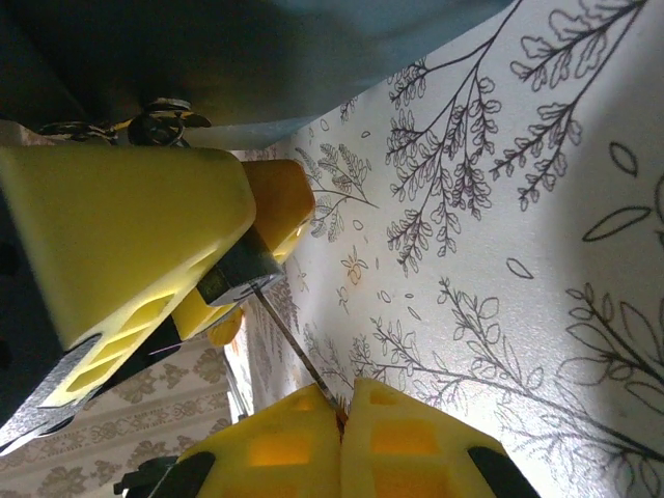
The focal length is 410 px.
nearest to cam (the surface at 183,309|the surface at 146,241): the surface at 146,241
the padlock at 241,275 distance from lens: 8.8 cm
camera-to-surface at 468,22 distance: 6.7 cm
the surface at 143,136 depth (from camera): 8.9 cm
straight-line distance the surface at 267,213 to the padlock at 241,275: 2.6 cm
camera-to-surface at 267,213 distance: 10.9 cm
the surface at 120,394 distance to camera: 70.1 cm
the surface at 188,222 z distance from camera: 7.3 cm
